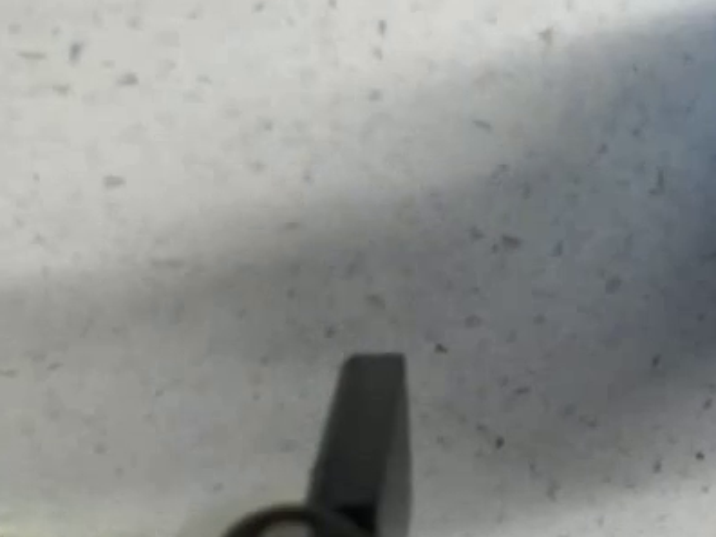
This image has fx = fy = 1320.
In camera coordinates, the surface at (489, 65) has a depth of 20.3 cm.
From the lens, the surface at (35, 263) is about 20.9 cm away.
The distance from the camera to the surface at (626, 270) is 22.6 cm.
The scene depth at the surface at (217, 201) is 20.8 cm.
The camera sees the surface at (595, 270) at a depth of 22.5 cm.
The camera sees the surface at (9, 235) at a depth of 20.6 cm.
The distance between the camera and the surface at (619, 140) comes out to 21.3 cm.
